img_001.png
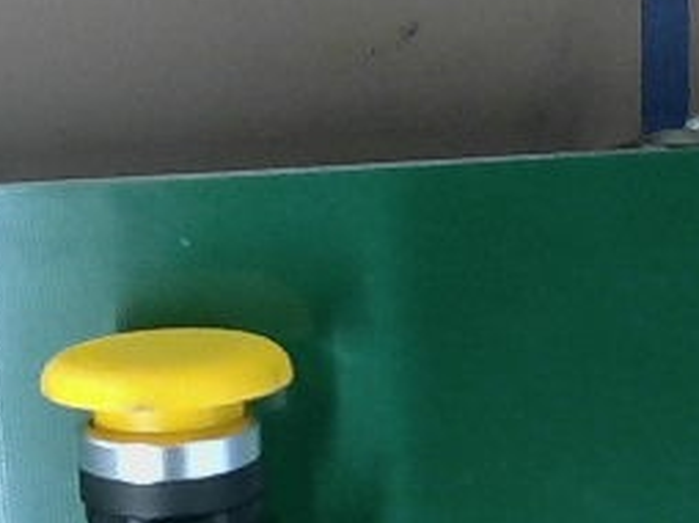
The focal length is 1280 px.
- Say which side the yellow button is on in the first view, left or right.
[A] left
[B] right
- A
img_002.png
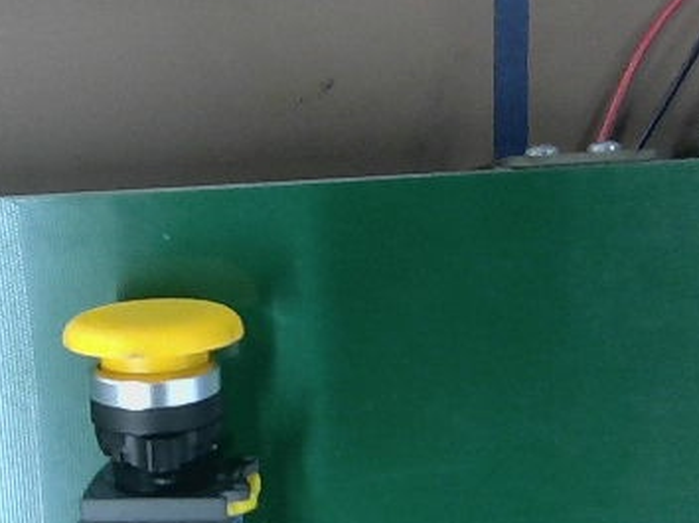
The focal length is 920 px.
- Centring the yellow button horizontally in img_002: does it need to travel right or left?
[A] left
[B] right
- B
